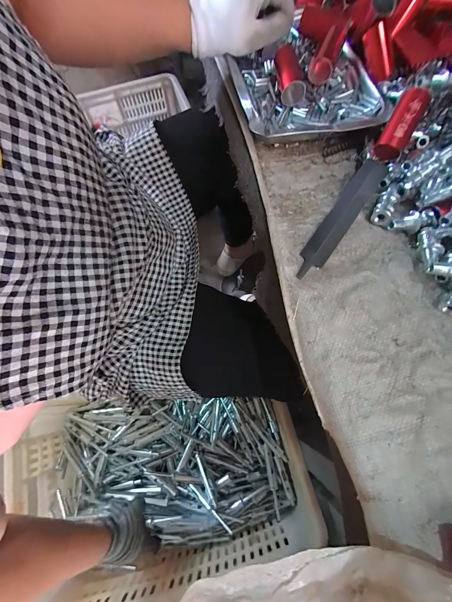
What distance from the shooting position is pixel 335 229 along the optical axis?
27.6 cm

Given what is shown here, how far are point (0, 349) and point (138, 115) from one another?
3.488ft

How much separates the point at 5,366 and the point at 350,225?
32.3 centimetres

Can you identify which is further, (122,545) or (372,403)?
(122,545)

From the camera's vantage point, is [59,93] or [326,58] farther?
[326,58]

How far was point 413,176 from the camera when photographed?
27.1 cm

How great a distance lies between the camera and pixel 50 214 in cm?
18.1

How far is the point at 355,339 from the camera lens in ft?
0.788

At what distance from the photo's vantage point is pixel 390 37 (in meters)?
0.327

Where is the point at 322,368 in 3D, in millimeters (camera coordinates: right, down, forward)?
(88, 61, 234)

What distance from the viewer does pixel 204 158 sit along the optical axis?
1.640 feet

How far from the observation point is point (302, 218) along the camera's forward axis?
0.934 feet

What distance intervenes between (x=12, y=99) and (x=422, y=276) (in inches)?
14.04

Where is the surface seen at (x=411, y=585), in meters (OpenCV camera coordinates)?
(0.117, 0.180, 0.164)

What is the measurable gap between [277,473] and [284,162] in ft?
2.007

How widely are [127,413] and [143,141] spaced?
0.560 meters

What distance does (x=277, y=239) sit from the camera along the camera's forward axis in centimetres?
27.4

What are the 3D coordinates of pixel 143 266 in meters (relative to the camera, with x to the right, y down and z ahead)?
(-0.098, -0.040, 0.306)

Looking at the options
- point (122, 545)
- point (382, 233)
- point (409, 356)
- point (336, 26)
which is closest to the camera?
point (409, 356)

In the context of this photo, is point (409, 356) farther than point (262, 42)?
No

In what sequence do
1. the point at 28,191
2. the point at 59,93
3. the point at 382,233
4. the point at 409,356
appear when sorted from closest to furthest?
the point at 28,191
the point at 59,93
the point at 409,356
the point at 382,233

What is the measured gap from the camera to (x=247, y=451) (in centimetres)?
59.5

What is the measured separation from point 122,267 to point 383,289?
262 mm
